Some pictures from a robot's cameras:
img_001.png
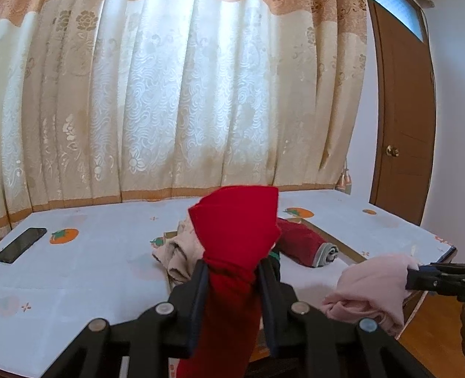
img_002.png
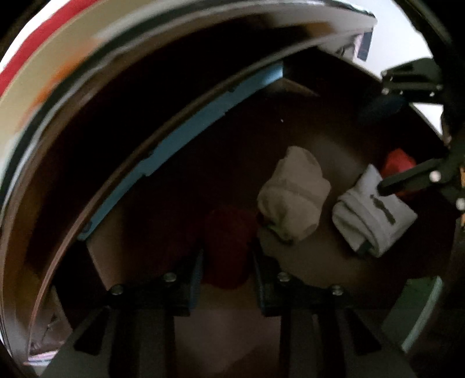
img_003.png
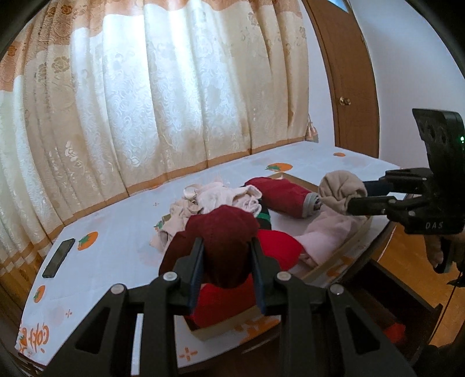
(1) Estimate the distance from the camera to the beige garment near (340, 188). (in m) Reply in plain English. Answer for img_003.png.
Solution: The z-distance from the camera to the beige garment near (340, 188) is 0.153 metres.
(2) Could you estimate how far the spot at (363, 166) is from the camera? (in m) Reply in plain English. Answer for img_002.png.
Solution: The spot at (363, 166) lies at roughly 0.148 metres from the camera.
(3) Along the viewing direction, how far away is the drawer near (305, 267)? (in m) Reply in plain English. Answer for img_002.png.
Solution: Seen from the camera, the drawer near (305, 267) lies at a depth of 0.130 metres.
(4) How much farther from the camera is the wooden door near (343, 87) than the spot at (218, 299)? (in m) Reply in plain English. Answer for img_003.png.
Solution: The camera's distance to the wooden door near (343, 87) is greater than its distance to the spot at (218, 299) by 0.668 metres.
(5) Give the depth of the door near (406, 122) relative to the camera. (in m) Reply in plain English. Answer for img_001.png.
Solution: The door near (406, 122) sits 1.042 metres from the camera.
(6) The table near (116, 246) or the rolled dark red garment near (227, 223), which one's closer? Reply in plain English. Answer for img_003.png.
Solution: Between the rolled dark red garment near (227, 223) and the table near (116, 246), the one more in the foreground is the rolled dark red garment.
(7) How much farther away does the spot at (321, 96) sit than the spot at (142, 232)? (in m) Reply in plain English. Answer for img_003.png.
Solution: The spot at (321, 96) sits deeper in the scene than the spot at (142, 232), by 0.417 metres.
